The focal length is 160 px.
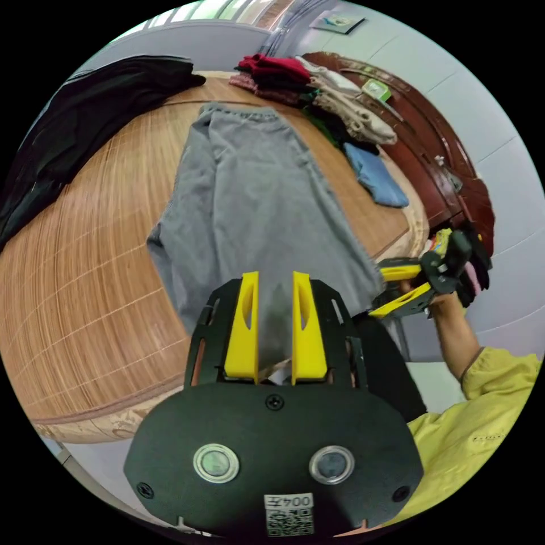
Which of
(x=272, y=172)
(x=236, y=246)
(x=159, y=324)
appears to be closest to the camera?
(x=159, y=324)

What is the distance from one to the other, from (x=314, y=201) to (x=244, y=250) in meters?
0.27

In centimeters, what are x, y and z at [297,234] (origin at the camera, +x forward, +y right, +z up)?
(37.2, 5.5, 10.2)

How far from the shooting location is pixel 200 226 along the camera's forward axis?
0.28 meters

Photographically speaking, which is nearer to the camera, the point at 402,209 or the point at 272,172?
the point at 272,172

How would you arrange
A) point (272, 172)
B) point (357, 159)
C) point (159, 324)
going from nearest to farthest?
point (159, 324), point (272, 172), point (357, 159)

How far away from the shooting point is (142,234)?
253 millimetres

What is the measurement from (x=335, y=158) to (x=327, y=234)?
615mm

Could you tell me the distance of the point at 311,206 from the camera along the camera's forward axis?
415 millimetres

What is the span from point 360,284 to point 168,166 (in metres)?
0.61

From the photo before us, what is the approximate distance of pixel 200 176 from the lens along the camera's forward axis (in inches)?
11.91

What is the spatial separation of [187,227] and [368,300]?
46.9cm

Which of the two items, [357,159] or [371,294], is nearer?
[371,294]

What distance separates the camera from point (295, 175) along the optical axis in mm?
419

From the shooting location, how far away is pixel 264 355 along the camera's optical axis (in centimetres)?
27.3

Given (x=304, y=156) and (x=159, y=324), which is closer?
(x=159, y=324)

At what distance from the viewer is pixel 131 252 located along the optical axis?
237 mm

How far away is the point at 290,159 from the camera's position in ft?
1.40

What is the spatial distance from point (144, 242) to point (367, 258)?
54.6cm

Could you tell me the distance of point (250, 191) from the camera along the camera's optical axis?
0.35 metres

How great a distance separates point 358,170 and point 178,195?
861 mm

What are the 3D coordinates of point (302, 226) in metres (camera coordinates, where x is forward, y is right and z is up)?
(0.384, 0.071, 0.128)

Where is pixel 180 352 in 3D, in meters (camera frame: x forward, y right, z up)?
(0.229, -0.161, -0.128)
